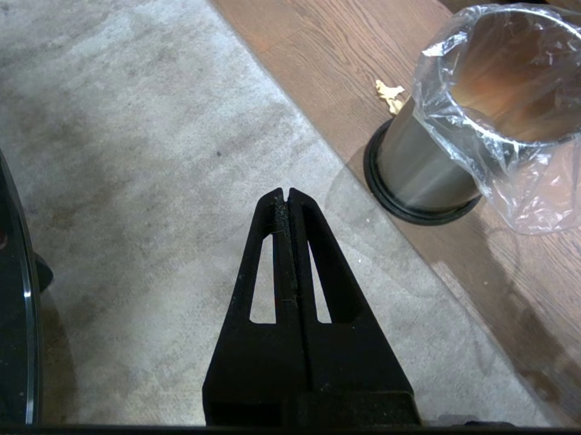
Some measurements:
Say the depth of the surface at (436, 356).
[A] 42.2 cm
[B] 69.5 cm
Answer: B
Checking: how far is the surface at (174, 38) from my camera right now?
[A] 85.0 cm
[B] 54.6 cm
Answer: A
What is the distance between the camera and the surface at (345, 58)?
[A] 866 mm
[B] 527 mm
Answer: A
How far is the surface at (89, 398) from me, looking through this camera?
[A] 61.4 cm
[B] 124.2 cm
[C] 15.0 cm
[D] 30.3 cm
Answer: A
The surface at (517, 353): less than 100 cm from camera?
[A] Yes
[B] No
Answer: A
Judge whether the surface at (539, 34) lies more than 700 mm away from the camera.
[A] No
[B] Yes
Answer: A
